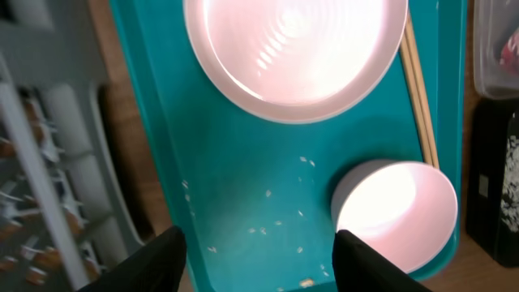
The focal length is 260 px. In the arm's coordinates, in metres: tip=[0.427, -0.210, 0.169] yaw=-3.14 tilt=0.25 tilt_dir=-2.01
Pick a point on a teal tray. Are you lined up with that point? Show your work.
Teal tray: at (229, 152)
Going straight down, the gripper lands at: (240, 142)
Error right in the image ≈ -0.010 m
Error up in the image ≈ -0.010 m
Image right, in the arm's axes = (cos(yaw), sin(yaw)) = (cos(-3.14), sin(-3.14)) = (-1.000, -0.002)
Image up, in the arm's axes = (-sin(yaw), cos(yaw)) = (0.002, -1.000)
Move = error right × image right + error up × image up = -0.010 × (-1.000, -0.002) + (-0.010) × (0.002, -1.000) = (0.010, 0.010) m
New position = tip + move = (0.427, -0.210) + (0.010, 0.010) = (0.437, -0.200) m
Length of the move = √(0.010² + 0.010²) = 0.014 m
Lined up (within 0.02 m)? 0.014 < 0.02, so yes
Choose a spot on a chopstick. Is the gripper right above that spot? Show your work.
Chopstick: at (408, 45)
Going straight down, the gripper lands at: (240, 142)
Error right in the image ≈ 0.157 m
Error up in the image ≈ 0.094 m
Image right, in the arm's axes = (cos(yaw), sin(yaw)) = (cos(-3.14), sin(-3.14)) = (-1.000, -0.002)
Image up, in the arm's axes = (-sin(yaw), cos(yaw)) = (0.002, -1.000)
Move = error right × image right + error up × image up = 0.157 × (-1.000, -0.002) + 0.094 × (0.002, -1.000) = (-0.157, -0.094) m
New position = tip + move = (0.427, -0.210) + (-0.157, -0.094) = (0.270, -0.304) m
Length of the move = √((-0.157)² + (-0.094)²) = 0.183 m
Lined up (within 0.02 m)? 0.183 ≥ 0.02, so no
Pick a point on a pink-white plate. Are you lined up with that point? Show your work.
Pink-white plate: at (296, 55)
Going straight down, the gripper lands at: (240, 142)
Error right in the image ≈ 0.051 m
Error up in the image ≈ 0.082 m
Image right, in the arm's axes = (cos(yaw), sin(yaw)) = (cos(-3.14), sin(-3.14)) = (-1.000, -0.002)
Image up, in the arm's axes = (-sin(yaw), cos(yaw)) = (0.002, -1.000)
Move = error right × image right + error up × image up = 0.051 × (-1.000, -0.002) + 0.082 × (0.002, -1.000) = (-0.051, -0.082) m
New position = tip + move = (0.427, -0.210) + (-0.051, -0.082) = (0.376, -0.292) m
Length of the move = √((-0.051)² + (-0.082)²) = 0.097 m
Lined up (within 0.02 m)? 0.097 ≥ 0.02, so no
